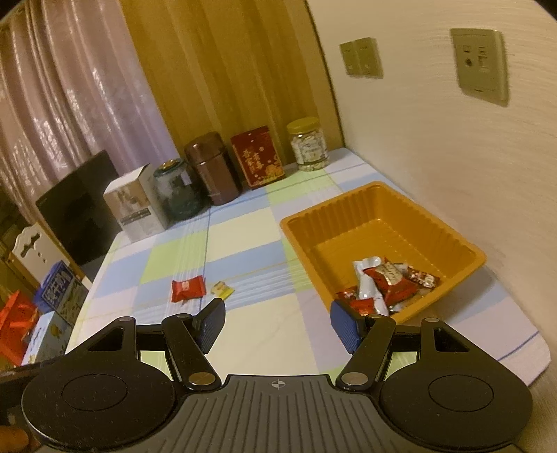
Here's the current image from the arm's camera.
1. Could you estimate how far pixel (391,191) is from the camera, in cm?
42.6
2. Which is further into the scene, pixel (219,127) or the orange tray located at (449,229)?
pixel (219,127)
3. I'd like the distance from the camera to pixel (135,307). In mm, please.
494
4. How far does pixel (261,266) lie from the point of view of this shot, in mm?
482
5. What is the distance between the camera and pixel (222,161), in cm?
68.1
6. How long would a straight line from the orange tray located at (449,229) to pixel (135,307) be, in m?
0.597
